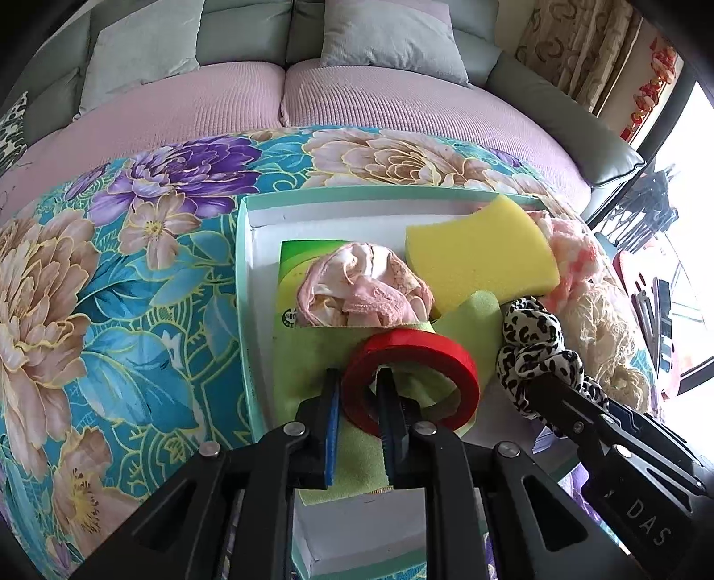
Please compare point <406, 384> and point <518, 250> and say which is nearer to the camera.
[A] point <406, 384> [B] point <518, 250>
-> A
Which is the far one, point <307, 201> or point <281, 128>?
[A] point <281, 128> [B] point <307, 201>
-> A
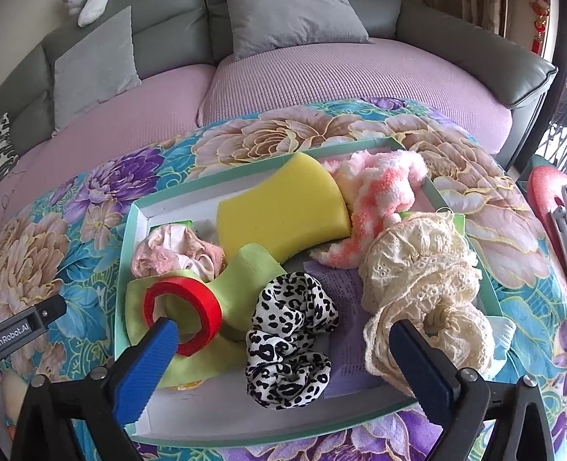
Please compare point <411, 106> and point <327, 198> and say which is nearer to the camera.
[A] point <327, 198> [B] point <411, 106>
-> A
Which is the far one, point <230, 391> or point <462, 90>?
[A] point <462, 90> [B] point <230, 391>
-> A
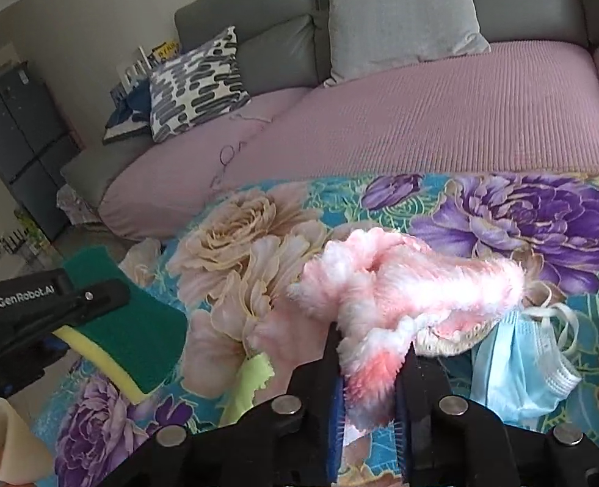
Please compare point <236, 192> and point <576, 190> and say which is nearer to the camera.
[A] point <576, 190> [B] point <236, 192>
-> A
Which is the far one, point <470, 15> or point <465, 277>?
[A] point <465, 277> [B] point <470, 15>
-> B
